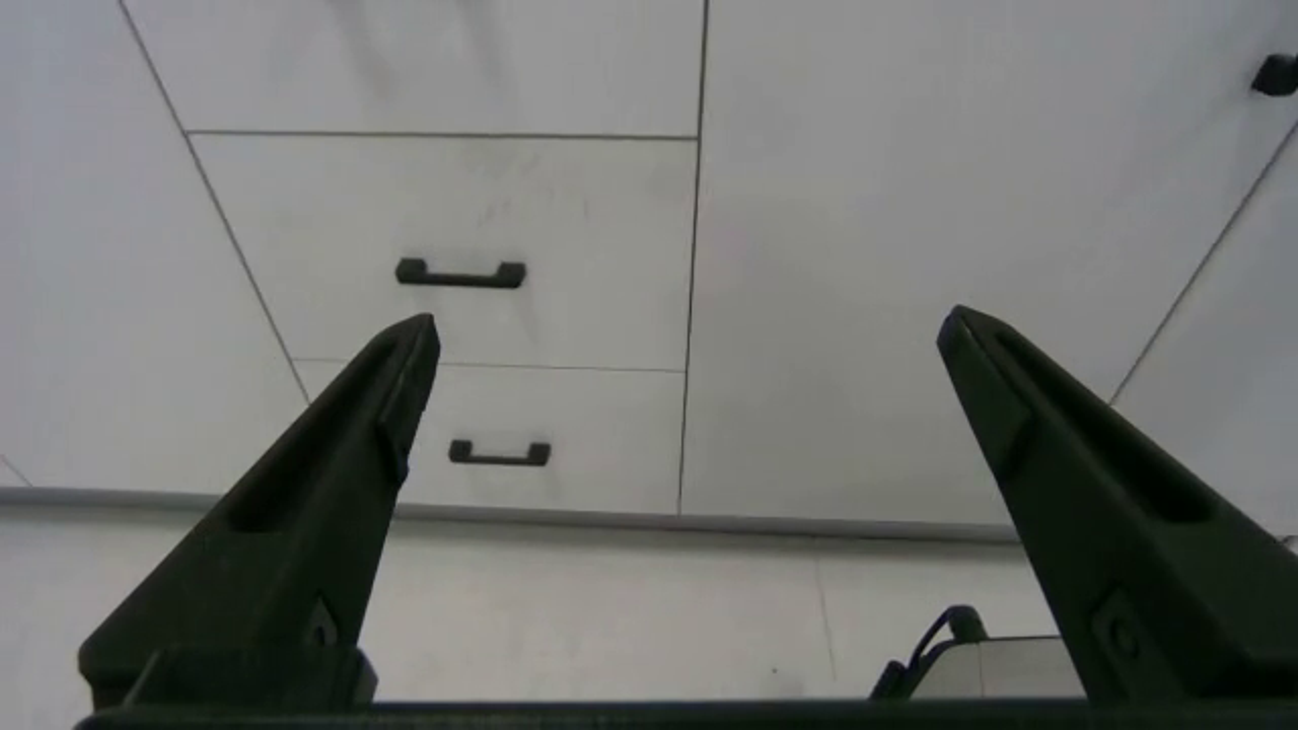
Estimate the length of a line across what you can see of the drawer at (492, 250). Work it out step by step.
Actual size ≈ 36.2 cm
Edge pixels: (239, 243), (689, 256)
Size in pixels = √((689 − 239)² + (256 − 243)²) = 450 px
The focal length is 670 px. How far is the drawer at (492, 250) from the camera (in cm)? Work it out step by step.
Depth = focal length × actual size / size in pixels = 670 × 36.2 / 450 = 53.9 cm
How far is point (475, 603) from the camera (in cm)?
75.9
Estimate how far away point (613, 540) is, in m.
0.815
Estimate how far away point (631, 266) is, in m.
0.521
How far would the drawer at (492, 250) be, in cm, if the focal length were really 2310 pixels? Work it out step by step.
Depth = focal length × actual size / size in pixels = 2310 × 36.2 / 450 = 185.8 cm
